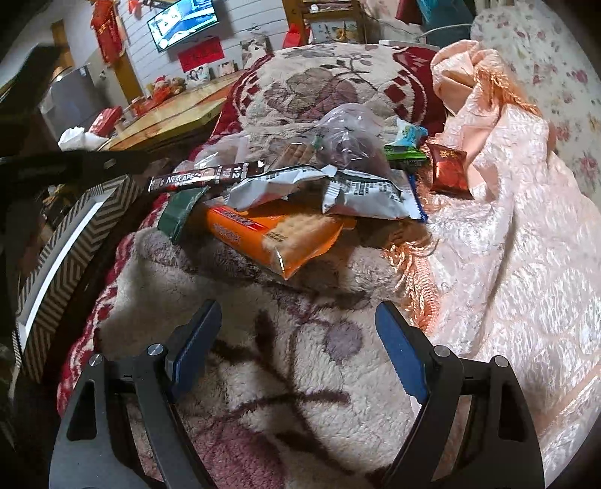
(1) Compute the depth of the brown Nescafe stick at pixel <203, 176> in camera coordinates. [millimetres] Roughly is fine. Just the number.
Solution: 208
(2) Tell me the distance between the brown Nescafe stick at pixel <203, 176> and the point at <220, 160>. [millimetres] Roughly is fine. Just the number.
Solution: 32
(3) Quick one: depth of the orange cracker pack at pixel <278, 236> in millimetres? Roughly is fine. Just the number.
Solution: 132
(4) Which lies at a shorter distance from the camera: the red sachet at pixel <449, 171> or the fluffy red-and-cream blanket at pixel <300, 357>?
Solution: fluffy red-and-cream blanket
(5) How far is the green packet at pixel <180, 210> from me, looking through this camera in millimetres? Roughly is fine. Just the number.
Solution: 175
